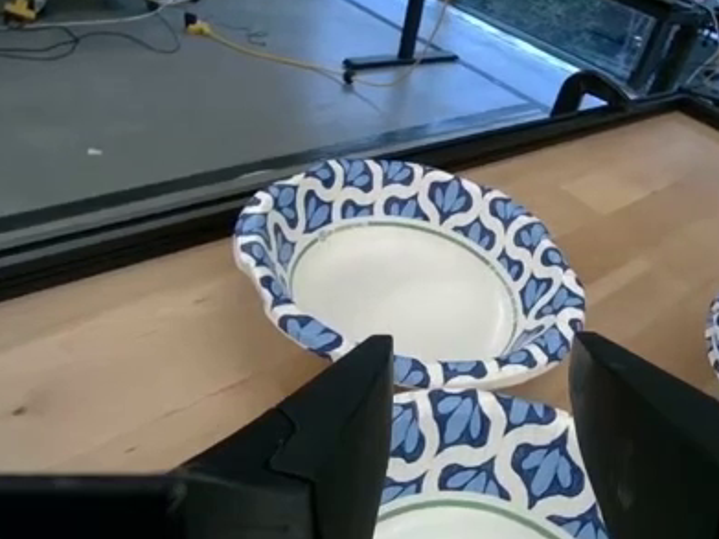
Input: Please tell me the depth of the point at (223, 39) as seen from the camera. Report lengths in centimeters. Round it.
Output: In camera coordinates, the point at (223, 39) has a depth of 288 centimetres.
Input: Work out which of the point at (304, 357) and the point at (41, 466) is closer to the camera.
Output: In this photo, of the point at (304, 357) and the point at (41, 466), the one closer to the camera is the point at (41, 466).
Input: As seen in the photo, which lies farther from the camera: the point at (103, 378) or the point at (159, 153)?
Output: Between the point at (103, 378) and the point at (159, 153), the one lying at greater depth is the point at (159, 153).
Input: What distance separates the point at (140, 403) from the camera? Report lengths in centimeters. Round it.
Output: The camera is separated from the point at (140, 403) by 27 centimetres.
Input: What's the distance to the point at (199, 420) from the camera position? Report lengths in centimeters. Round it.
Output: In camera coordinates, the point at (199, 420) has a depth of 27 centimetres.
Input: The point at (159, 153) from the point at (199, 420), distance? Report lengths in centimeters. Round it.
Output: The point at (159, 153) and the point at (199, 420) are 193 centimetres apart.
